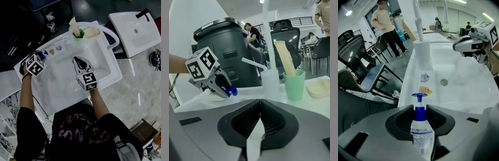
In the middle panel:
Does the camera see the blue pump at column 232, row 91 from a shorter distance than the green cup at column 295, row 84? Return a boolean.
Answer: False
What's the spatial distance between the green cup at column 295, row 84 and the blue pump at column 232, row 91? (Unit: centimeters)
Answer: Roughly 23.5cm in a straight line.
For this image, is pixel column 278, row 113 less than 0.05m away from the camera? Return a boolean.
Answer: False
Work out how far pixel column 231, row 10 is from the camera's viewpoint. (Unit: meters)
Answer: It's about 3.486m away.
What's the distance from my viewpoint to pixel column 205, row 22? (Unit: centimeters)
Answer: Looks like 136.2cm.
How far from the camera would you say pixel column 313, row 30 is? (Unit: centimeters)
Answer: I'd say 272.0cm.
